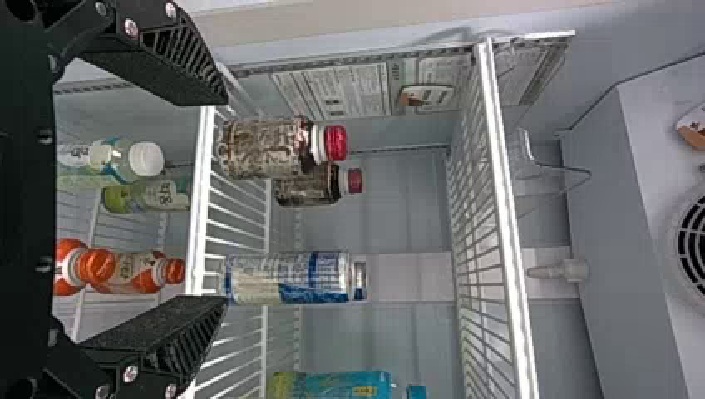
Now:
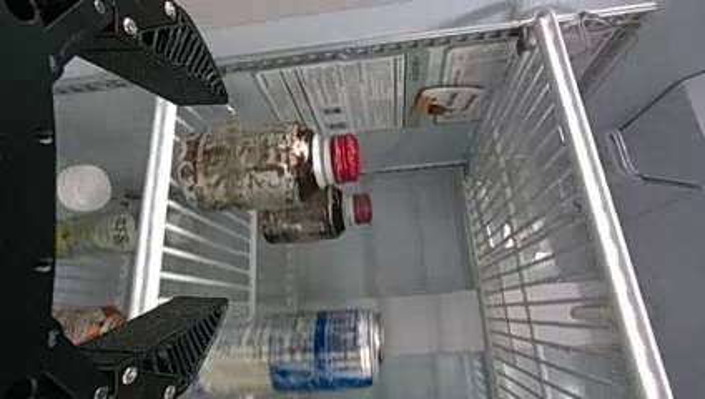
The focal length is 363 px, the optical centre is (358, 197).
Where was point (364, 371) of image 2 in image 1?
[342, 290]
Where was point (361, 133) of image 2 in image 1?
[355, 120]
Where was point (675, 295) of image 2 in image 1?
[603, 258]
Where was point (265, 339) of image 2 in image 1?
[275, 267]
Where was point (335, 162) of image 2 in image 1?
[327, 145]
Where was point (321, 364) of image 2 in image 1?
[313, 284]
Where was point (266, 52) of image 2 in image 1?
[278, 60]
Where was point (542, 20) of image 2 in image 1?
[480, 45]
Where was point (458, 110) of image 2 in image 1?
[433, 103]
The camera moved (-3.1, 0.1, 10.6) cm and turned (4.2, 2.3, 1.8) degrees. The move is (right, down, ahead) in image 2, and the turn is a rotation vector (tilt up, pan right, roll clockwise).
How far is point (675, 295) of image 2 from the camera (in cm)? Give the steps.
In image 1: (603, 258)
Lens distortion: small
With the camera's turn undone = (603, 258) rotated by (-4.2, -2.3, -1.8) degrees = (588, 276)
Disparity in x = 588 − 675 = -87 px
Pixels from centre = 588 − 358 = 230 px
Depth = (focal length × move right − pixels from centre × move ahead) ÷ disparity = (363 × (-3.1) − 230 × 10.6) ÷ (-87) = (-1125.3 − 2438) ÷ (-87) = -3563.3 ÷ (-87) = 41.0 cm
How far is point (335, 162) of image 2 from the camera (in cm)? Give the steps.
In image 1: (327, 145)
Lens distortion: small
With the camera's turn undone = (327, 145) rotated by (-4.2, -2.3, -1.8) degrees = (311, 173)
Disparity in x = 311 − 335 = -24 px
Pixels from centre = 311 − 358 = -47 px
Depth = (focal length × move right − pixels from centre × move ahead) ÷ disparity = (363 × (-3.1) − (-47) × 10.6) ÷ (-24) = (-1125.3 − (-498.2)) ÷ (-24) = -627.1 ÷ (-24) = 26.1 cm
